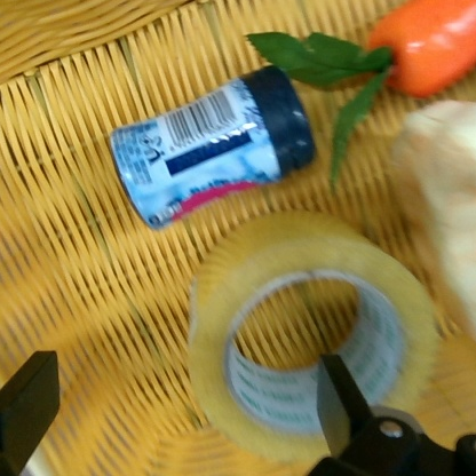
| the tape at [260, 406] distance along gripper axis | 4 cm |
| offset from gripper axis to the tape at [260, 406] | right 3 cm, down 4 cm |
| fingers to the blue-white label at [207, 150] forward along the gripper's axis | 2 cm |
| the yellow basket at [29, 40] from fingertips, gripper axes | left 7 cm, up 12 cm, forward 4 cm |
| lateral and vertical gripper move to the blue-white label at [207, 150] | right 1 cm, up 8 cm |
